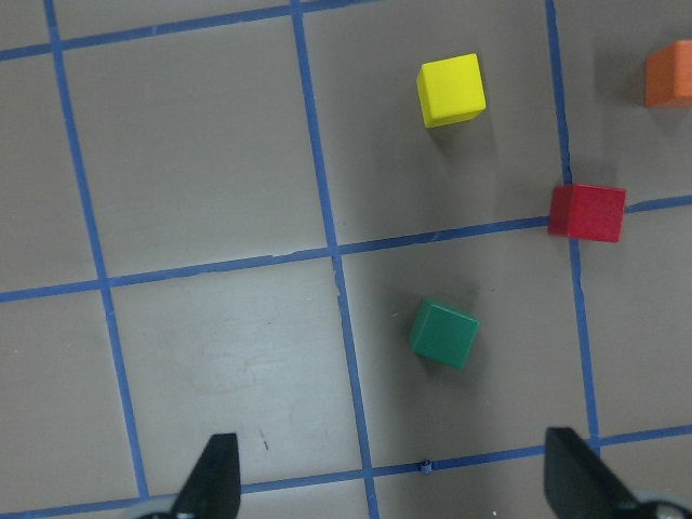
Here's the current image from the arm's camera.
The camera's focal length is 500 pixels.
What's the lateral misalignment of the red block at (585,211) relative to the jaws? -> 19.9 centimeters right.
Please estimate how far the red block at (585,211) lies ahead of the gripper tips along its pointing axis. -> 30.4 centimeters.
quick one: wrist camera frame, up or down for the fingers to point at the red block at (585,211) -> Up.
